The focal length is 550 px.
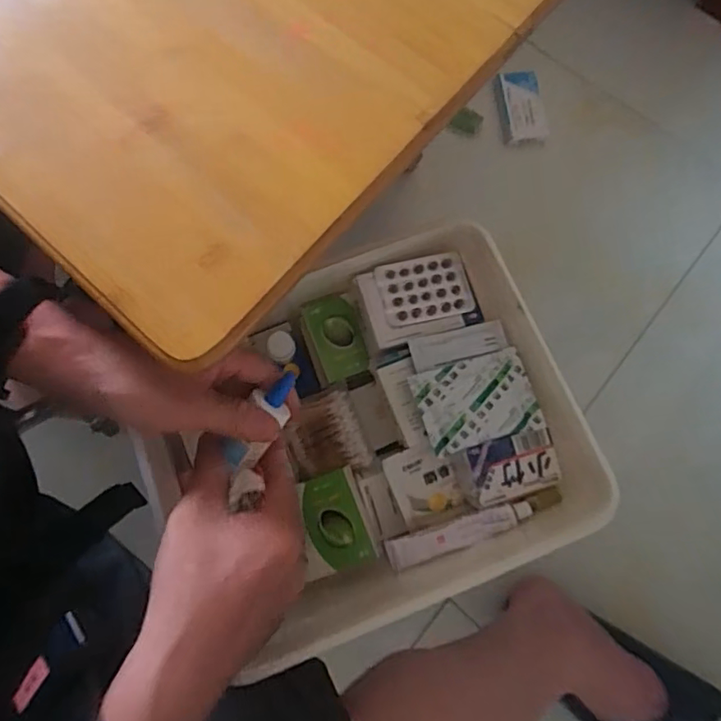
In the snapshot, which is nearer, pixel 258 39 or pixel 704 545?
pixel 258 39

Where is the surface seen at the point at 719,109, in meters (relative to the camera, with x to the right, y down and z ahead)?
(0.617, -0.446, 1.021)

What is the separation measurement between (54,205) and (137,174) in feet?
0.166

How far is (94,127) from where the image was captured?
11.65 inches

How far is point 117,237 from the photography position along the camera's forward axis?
289 millimetres

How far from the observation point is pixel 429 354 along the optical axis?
49.4 centimetres

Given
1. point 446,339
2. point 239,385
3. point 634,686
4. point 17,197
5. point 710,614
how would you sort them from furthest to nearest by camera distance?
point 710,614 > point 634,686 > point 446,339 > point 239,385 > point 17,197

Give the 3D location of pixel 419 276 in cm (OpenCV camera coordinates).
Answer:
(5.0, -8.0, 51.2)

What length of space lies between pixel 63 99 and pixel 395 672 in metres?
0.538

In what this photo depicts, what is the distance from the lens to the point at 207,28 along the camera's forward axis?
0.318m

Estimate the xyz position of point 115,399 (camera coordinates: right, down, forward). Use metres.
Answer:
(-0.148, 0.023, 0.318)

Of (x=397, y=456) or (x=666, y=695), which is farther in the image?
(x=666, y=695)

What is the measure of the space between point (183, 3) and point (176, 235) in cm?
16.4

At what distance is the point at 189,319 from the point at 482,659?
492 millimetres

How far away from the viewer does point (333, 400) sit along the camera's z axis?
0.533 metres

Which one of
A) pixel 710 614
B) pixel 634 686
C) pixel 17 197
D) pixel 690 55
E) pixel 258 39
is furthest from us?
pixel 690 55

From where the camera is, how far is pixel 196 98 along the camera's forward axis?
310 mm

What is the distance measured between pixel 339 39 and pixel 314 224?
0.128 m

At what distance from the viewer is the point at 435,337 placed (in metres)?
0.498

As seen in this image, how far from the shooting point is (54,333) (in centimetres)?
30.1

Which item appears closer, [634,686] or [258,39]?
[258,39]

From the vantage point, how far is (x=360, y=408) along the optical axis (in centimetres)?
56.7

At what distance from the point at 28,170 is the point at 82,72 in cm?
7.3
